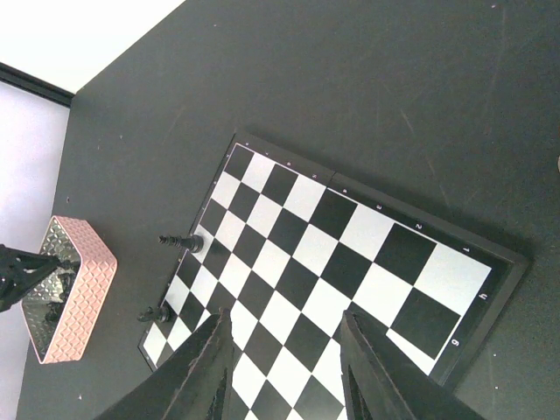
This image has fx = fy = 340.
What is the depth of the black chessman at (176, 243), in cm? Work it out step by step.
Actual size ≈ 4.4 cm
Opposite edges: (160, 243), (203, 243)
Apparent size = 203 - 160 = 43 px
Depth = focal length * actual size / apparent size = 340 * 4.4 / 43 = 34.8 cm
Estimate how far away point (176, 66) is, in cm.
50.9
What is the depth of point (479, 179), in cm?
22.1
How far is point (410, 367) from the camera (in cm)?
6.2
